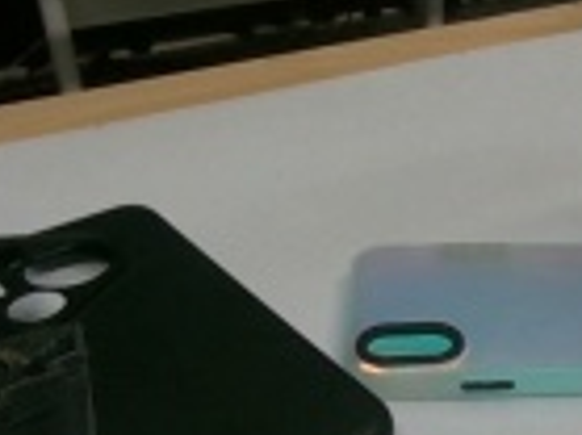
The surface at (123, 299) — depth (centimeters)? Depth: 30.7 cm.
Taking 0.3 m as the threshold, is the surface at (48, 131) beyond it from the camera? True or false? true
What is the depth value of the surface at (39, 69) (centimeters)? 198.2 cm from the camera.
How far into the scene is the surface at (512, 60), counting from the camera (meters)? Approximately 0.505 m.
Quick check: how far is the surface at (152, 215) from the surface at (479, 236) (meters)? 0.122 m
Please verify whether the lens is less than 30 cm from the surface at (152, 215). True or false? false
